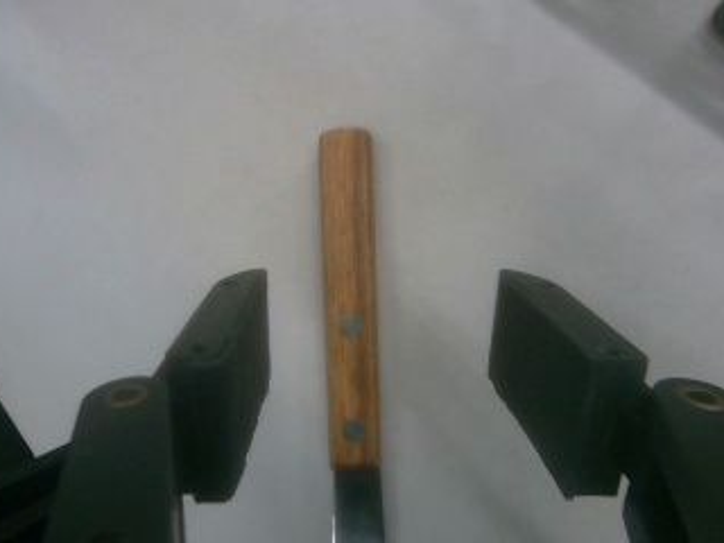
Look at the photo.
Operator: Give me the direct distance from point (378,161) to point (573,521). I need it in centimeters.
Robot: 11.6
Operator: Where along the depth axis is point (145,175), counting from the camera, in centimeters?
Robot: 16.5
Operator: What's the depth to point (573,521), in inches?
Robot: 5.1
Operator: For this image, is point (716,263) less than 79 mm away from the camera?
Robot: No.
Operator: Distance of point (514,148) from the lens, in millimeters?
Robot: 158
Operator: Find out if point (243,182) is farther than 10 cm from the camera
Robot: Yes.
